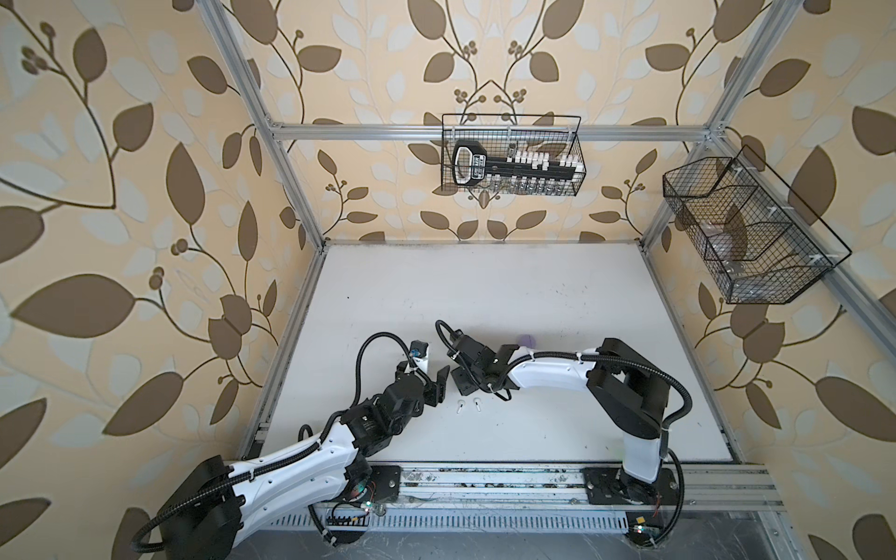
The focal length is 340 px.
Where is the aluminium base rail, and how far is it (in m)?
(423, 488), 0.763 m
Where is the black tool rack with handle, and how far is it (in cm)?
(471, 164), 84.7 cm
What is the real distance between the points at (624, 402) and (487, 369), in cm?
26.9
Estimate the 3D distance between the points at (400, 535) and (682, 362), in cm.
82.7
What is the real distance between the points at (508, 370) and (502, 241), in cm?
70.8
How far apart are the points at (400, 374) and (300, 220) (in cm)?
77.4
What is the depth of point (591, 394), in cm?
49.5
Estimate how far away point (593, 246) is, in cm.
122.7
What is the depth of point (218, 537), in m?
0.41
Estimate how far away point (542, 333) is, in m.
0.98
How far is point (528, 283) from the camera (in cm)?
110.3
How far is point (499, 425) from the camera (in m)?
0.84
